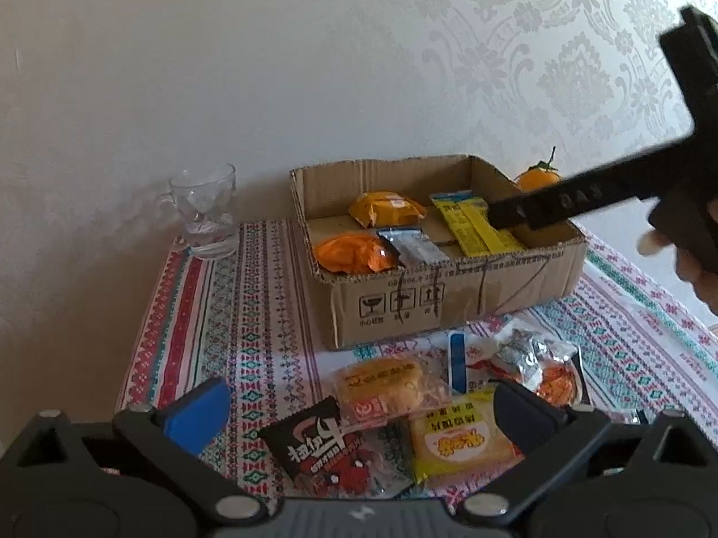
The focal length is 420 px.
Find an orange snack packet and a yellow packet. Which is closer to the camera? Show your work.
Orange snack packet: pixel (352, 253), depth: about 41.7 cm
Yellow packet: pixel (456, 438), depth: about 24.0 cm
Depths: 24.0 < 41.7
Closer to the camera: yellow packet
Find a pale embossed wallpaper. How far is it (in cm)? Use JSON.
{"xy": [97, 49], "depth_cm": 37.7}
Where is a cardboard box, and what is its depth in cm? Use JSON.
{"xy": [399, 302], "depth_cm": 32.7}
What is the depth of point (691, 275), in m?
0.181
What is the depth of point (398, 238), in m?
0.431
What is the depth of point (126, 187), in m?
0.476
